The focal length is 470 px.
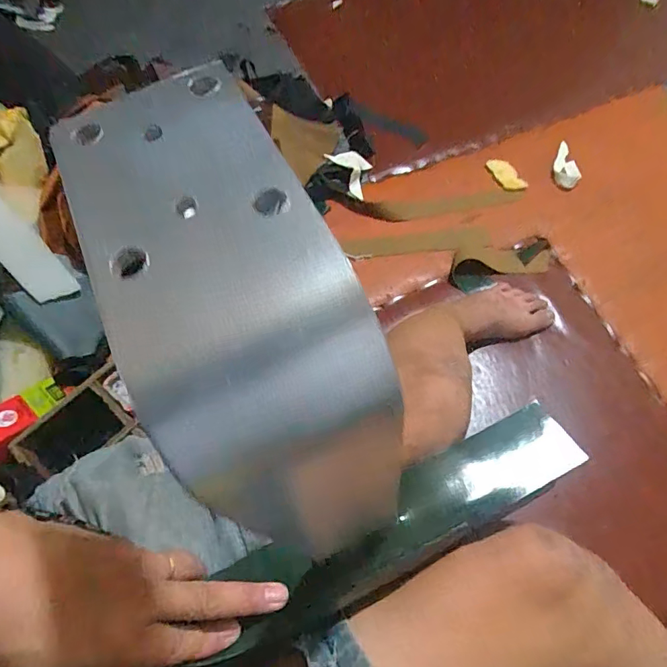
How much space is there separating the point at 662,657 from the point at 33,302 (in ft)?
3.027

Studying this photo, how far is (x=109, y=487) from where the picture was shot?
38.4 cm

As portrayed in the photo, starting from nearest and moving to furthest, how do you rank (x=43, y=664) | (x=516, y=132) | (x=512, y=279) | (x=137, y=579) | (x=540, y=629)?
(x=43, y=664) → (x=137, y=579) → (x=540, y=629) → (x=512, y=279) → (x=516, y=132)

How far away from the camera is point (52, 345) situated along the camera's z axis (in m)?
0.798

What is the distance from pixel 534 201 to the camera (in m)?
0.982

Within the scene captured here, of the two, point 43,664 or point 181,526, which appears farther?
point 181,526

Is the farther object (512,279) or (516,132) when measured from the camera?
(516,132)

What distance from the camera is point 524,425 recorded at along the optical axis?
33.3cm

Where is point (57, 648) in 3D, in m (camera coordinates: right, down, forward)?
(-0.137, 0.157, 0.223)

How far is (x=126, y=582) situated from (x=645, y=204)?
110.5cm

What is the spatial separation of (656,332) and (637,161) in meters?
0.390

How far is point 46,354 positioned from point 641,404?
3.165ft

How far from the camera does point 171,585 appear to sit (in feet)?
0.887

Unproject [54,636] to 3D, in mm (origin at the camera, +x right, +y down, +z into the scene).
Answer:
(-140, 152, 225)

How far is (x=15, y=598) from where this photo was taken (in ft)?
0.747

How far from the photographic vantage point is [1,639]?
0.716 ft

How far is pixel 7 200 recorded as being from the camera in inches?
30.01

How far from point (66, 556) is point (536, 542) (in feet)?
1.011

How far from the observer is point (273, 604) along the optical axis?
0.984ft

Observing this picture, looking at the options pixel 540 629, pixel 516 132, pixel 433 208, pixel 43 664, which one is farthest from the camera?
pixel 516 132

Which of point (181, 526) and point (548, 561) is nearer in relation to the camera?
point (548, 561)

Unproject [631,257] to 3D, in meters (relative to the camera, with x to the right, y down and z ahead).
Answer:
(0.579, -0.144, 0.935)
